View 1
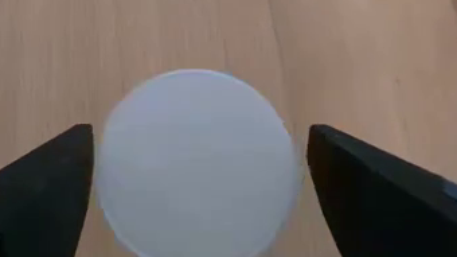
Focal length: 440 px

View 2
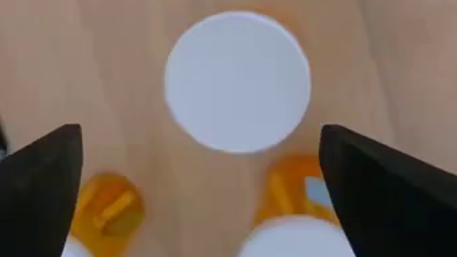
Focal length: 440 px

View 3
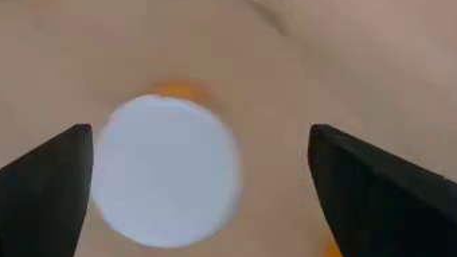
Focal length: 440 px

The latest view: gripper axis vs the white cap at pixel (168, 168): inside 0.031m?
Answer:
Yes.
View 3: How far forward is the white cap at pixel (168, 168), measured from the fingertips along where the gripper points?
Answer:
Moving straight along its axis, the tool tip reaches the level of the white cap at pixel (168, 168) after 0.011m.
